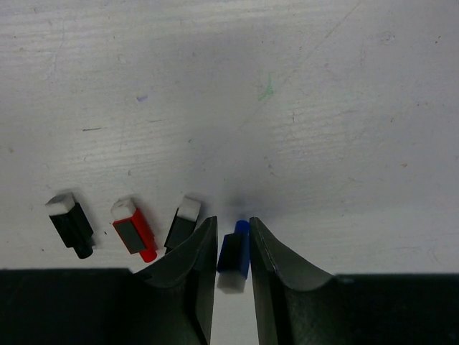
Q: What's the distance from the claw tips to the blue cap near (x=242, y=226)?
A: roughly 0.016 metres
